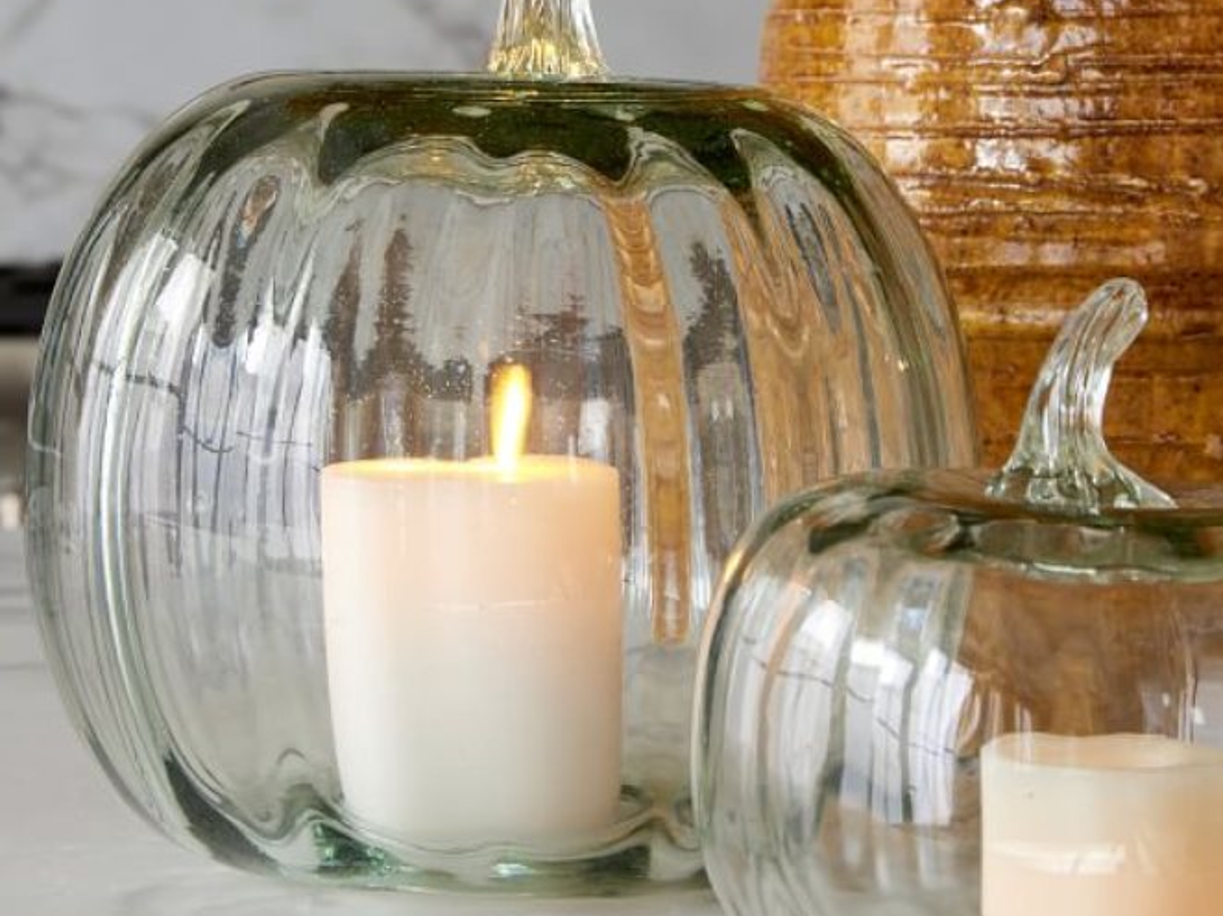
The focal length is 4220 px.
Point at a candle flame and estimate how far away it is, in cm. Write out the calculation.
Location: (508, 416)
Endpoints: (505, 471), (512, 366)
Apparent size = √((512 − 505)² + (471 − 366)²) = 105 px
Physical size ≈ 2.7 cm
Depth = focal length × physical size / apparent size = 4220 × 2.7 / 105 = 108.5 cm
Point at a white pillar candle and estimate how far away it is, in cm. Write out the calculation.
Location: (473, 645)
Endpoints: (462, 464), (488, 841)
Apparent size = √((488 − 462)² + (841 − 464)²) = 378 px
Physical size ≈ 9.6 cm
Depth = focal length × physical size / apparent size = 4220 × 9.6 / 378 = 107.2 cm
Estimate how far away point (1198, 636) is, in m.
0.969
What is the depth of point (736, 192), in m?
1.114
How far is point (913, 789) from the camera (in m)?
0.968
